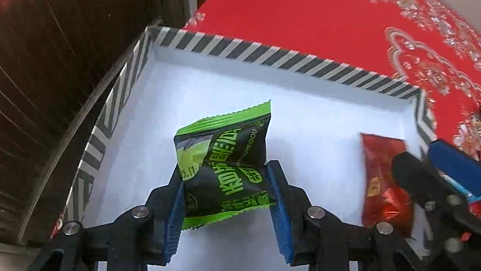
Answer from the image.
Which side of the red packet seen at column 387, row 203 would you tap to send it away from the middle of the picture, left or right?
Left

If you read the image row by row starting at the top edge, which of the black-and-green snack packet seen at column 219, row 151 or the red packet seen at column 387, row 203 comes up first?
The black-and-green snack packet

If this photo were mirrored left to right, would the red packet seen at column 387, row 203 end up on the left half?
Yes

